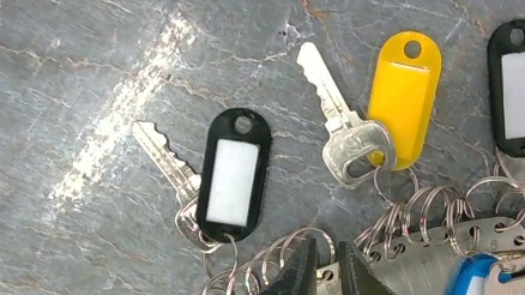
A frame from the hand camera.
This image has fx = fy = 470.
[request] Which direction, right or left, would a robot push the yellow tag @ (405, 79) to get it to the black tag @ (237, 145)?
[reply] left
[request] Which is it in the photo: is the yellow tag @ (405, 79) up or down from the black tag @ (237, 145)?
[reply] up
[request] Determine whether a 80 mm forward translation of the gripper moves the fingertips beyond the point level with the black tag @ (237, 145). Reply YES or NO.
[reply] YES
